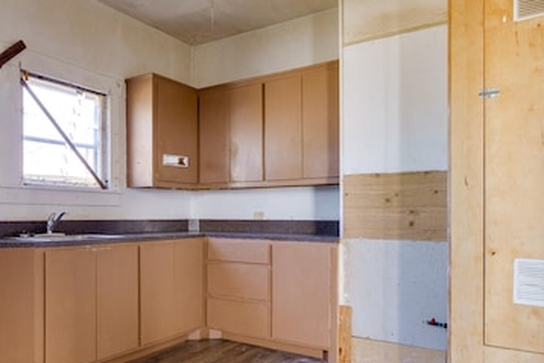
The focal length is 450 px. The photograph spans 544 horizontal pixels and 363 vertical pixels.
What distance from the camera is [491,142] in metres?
2.27

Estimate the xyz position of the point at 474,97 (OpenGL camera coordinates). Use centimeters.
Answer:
(93, 38, -232)

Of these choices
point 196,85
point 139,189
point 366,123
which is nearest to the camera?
point 366,123

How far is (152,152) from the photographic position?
3.86 meters

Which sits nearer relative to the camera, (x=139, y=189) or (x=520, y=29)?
(x=520, y=29)

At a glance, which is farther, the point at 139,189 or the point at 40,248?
the point at 139,189

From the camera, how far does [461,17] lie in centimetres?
238

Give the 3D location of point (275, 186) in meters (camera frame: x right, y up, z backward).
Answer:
(0.01, -0.05, -4.02)

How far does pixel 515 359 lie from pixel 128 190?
3089 mm

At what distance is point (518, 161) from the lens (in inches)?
87.2

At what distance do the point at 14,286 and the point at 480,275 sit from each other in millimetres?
2477

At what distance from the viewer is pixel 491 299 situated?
7.29 feet

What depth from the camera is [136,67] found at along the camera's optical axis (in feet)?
13.6

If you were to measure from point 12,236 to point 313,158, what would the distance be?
2.39 metres

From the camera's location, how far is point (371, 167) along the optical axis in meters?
3.35

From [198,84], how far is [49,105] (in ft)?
5.88

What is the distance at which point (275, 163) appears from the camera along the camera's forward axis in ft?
13.1

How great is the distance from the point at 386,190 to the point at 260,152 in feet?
4.08

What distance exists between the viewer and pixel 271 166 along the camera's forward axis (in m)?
4.02

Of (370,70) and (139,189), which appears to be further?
(139,189)

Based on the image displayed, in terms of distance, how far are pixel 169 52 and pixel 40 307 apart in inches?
116

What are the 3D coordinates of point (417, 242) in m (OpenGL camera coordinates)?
(0.95, -0.42, -3.17)

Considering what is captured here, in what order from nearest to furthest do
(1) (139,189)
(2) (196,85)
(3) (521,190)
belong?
(3) (521,190)
(1) (139,189)
(2) (196,85)
